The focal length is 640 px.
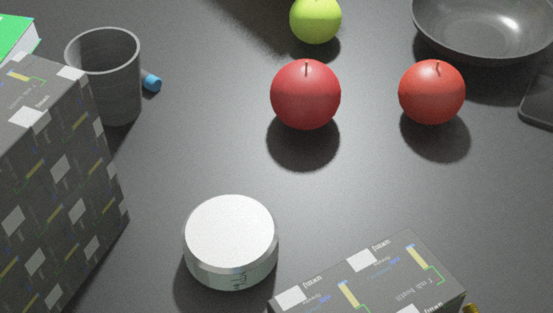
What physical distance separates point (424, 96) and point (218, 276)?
0.910ft

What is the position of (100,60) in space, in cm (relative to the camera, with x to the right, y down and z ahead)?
(-19.0, -10.3, 68.6)

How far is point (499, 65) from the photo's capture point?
710 mm

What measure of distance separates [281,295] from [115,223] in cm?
19.3

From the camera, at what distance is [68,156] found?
1.573ft

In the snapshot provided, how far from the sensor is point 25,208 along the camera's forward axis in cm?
45.1

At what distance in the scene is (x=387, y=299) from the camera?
46.0cm

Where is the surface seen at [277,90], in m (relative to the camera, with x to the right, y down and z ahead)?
(0.001, -0.067, 0.645)

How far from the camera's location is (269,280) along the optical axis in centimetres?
55.8

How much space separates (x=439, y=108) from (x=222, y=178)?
0.752ft

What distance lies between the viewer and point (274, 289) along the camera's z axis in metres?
0.552

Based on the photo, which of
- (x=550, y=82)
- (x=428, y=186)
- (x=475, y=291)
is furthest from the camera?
(x=550, y=82)

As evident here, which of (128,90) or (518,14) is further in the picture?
(518,14)

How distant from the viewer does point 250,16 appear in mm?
817

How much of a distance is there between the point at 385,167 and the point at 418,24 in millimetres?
216

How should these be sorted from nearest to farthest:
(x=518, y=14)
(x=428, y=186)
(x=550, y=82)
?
(x=428, y=186) → (x=550, y=82) → (x=518, y=14)

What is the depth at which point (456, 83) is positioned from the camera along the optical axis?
64.3 cm

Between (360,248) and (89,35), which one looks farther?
(89,35)

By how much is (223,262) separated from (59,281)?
5.30 inches

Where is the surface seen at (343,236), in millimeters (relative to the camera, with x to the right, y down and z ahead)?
(62, 74, 589)

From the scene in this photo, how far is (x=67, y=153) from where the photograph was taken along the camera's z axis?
1.565 feet

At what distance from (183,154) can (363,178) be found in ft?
0.610
